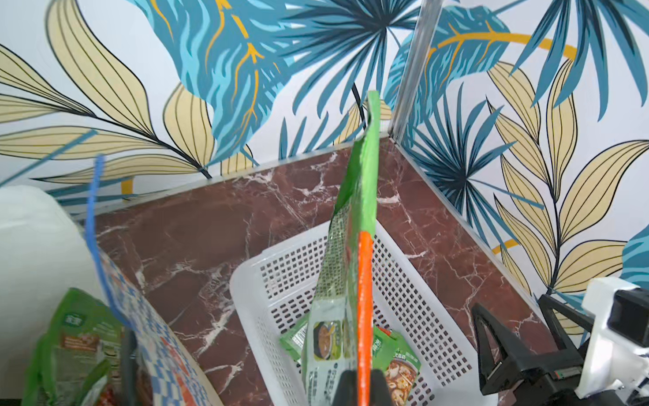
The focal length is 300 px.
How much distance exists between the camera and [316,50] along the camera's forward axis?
63.7cm

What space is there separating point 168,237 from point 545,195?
0.74 meters

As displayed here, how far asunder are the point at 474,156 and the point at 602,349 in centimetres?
53.4

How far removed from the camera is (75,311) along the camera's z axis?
1.391 ft

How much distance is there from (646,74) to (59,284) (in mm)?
809

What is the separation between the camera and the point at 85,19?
18.17 inches

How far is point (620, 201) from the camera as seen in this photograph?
427mm

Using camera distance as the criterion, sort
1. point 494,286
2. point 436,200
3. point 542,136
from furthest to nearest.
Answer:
1. point 436,200
2. point 494,286
3. point 542,136

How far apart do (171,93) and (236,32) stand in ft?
0.51

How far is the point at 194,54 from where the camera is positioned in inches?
21.50

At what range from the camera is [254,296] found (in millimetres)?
482

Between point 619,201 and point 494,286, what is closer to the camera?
point 619,201

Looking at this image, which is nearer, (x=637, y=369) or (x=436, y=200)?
(x=637, y=369)

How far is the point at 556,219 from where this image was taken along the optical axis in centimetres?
53.1

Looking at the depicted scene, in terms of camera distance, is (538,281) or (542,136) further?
(538,281)

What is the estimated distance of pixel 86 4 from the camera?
450 mm

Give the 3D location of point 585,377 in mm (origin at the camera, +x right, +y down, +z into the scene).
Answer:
(209, 130, 208)

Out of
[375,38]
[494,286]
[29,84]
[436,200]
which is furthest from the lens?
[436,200]

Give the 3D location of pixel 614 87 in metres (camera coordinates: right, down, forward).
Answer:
(0.437, -0.163, 0.399)

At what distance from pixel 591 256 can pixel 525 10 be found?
432 mm

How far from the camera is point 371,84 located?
0.76 m

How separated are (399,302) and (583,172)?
15.22 inches

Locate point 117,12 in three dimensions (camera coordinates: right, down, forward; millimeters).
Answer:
(-289, -252, 469)
